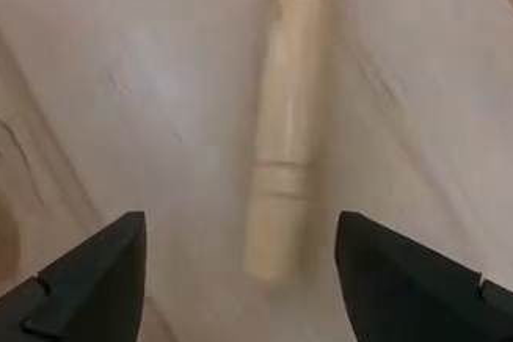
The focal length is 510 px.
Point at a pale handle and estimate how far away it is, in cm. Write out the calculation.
Location: (286, 90)
Endpoints: (262, 73), (321, 79)
Apparent span = sqrt((321 - 262)^2 + (79 - 73)^2) = 59 px
Physical span ≈ 1.6 cm
Depth = focal length * physical span / apparent span = 510 * 1.6 / 59 = 13.8 cm
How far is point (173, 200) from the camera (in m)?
0.137
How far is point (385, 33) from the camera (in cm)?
13.7
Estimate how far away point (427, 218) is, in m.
0.131
